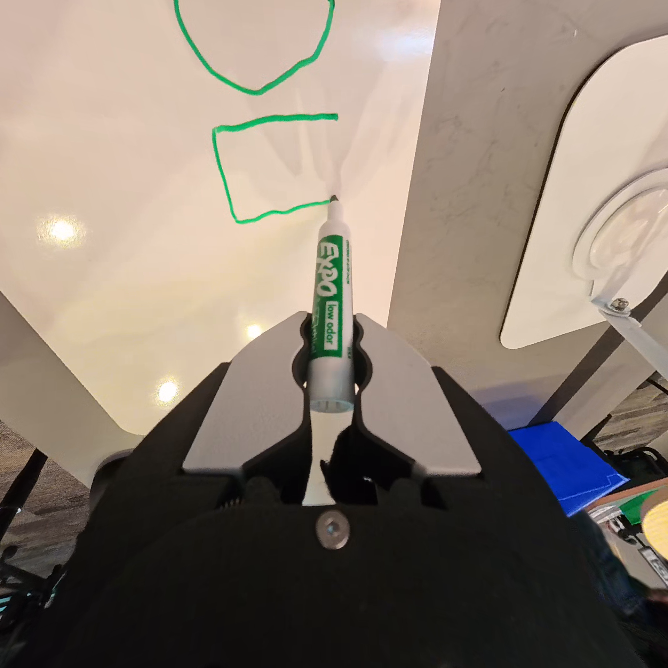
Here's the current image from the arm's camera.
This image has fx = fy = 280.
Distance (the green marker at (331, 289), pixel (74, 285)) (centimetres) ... 14.9
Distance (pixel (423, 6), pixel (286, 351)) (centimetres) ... 15.9
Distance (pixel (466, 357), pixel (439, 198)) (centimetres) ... 17.3
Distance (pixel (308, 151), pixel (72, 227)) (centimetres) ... 12.4
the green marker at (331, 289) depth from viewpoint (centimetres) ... 11.7
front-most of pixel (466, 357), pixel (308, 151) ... pixel (308, 151)
